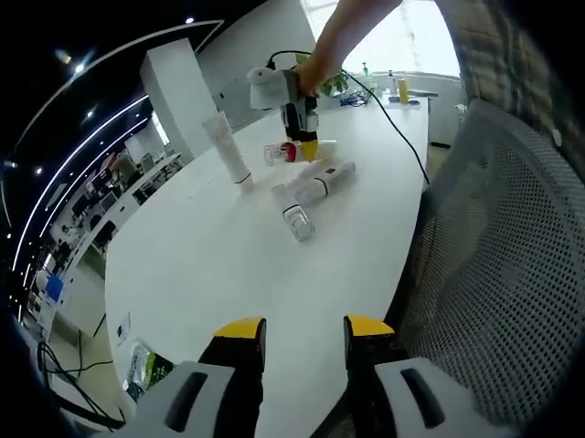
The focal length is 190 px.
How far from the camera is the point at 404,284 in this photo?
0.180 meters

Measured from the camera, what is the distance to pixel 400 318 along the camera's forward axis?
0.158m

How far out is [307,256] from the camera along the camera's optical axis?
0.775 feet

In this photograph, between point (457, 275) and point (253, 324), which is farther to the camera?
point (457, 275)

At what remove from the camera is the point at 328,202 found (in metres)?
0.301

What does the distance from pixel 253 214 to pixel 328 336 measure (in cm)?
24.3

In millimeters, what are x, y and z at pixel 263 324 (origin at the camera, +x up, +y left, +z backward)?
(-53, 22, -99)

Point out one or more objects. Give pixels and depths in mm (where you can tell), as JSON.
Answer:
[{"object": "mesh chair", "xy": [494, 246]}, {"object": "white desk", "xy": [210, 265], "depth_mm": 276}]

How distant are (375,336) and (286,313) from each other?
0.413 feet

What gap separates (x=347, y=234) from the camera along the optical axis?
243 mm

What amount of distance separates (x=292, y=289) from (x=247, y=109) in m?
3.515

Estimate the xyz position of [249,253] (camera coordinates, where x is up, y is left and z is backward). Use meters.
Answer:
(-0.033, 0.074, -0.270)

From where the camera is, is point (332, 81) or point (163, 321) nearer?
point (163, 321)

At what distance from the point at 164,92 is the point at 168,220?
8.240 ft

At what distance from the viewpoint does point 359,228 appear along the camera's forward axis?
0.800ft

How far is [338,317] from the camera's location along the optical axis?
6.78 inches

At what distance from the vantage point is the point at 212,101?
2.172 m

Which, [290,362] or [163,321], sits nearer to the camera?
[290,362]
